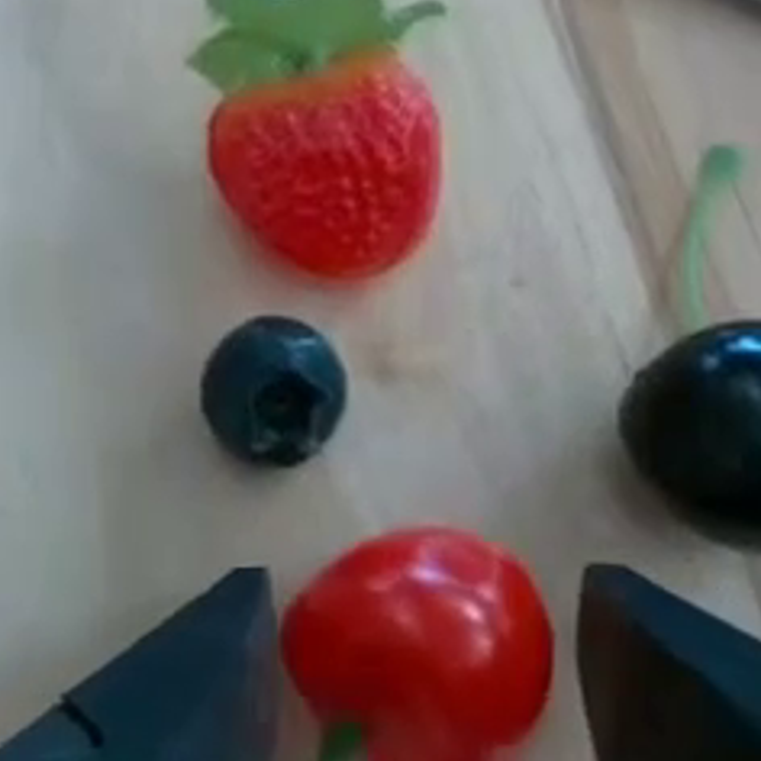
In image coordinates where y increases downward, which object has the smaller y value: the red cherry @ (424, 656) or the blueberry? The blueberry
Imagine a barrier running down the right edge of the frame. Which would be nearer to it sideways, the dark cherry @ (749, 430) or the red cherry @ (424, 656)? The dark cherry
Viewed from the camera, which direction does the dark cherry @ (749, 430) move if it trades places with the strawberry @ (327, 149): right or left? Left
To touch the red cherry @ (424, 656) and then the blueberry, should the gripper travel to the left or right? Left
